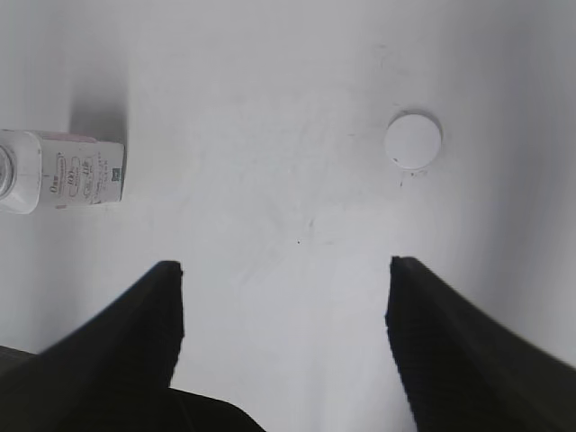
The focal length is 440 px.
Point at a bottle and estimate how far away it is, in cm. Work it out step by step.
Pixel: (58, 169)
Endpoints: (62, 133), (62, 207)
Apparent size = 207 - 133 = 74 px
Real size ≈ 5.5 cm
Distance from the camera = focal length * real size / apparent size = 440 * 5.5 / 74 = 32.7 cm
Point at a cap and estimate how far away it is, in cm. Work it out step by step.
Pixel: (413, 139)
Endpoints: (393, 163), (433, 115)
Apparent size = sqrt((433 - 393)^2 + (163 - 115)^2) = 62 px
Real size ≈ 4.3 cm
Distance from the camera = focal length * real size / apparent size = 440 * 4.3 / 62 = 30.5 cm
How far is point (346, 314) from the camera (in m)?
0.35
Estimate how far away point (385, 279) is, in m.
0.34
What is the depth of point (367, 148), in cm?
33.0
